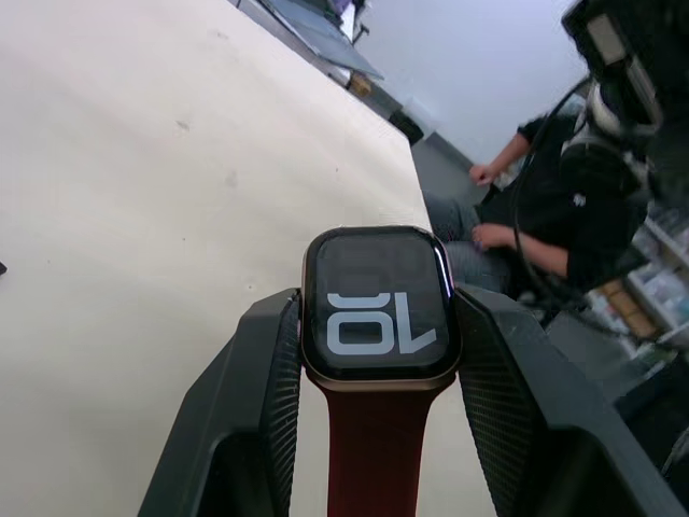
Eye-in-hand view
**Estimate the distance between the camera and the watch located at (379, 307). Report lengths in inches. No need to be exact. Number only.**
4

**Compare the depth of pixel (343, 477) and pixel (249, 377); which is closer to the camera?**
pixel (249, 377)

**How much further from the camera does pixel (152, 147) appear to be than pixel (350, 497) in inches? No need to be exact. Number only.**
7

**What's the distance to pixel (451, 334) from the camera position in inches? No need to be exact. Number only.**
3

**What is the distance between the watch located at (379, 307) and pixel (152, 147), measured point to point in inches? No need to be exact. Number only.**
9

